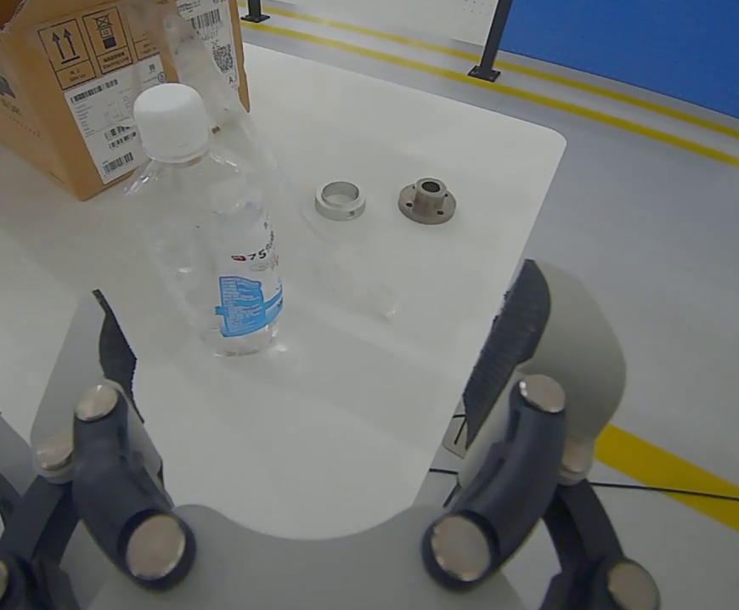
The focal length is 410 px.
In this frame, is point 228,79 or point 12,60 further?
point 228,79

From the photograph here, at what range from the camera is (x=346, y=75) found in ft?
1.84

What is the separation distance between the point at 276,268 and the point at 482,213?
0.24 m

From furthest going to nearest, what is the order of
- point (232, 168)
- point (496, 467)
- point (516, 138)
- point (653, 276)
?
1. point (653, 276)
2. point (516, 138)
3. point (232, 168)
4. point (496, 467)

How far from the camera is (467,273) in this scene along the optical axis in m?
0.36

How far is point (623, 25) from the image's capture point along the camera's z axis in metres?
1.53

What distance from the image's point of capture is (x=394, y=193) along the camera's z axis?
413mm

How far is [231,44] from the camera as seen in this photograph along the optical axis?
39.3 centimetres

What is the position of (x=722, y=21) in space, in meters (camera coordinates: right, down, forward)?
(1.319, -1.025, 1.405)

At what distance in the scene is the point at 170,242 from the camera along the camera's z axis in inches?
8.13

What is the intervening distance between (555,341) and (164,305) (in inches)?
11.53

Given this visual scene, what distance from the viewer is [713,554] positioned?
85.9 centimetres

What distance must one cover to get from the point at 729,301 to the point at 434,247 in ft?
4.29

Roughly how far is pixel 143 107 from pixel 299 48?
2197 mm

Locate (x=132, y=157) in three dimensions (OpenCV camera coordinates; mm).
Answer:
(-247, -145, 378)

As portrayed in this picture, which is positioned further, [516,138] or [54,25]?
[516,138]

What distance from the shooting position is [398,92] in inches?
21.34

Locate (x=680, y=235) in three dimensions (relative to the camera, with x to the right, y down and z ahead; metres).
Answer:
(1.012, -0.215, 1.380)

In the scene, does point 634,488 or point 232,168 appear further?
point 634,488

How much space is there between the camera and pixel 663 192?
4.932 ft

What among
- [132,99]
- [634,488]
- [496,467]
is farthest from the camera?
[634,488]

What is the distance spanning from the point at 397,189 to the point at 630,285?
42.75 inches
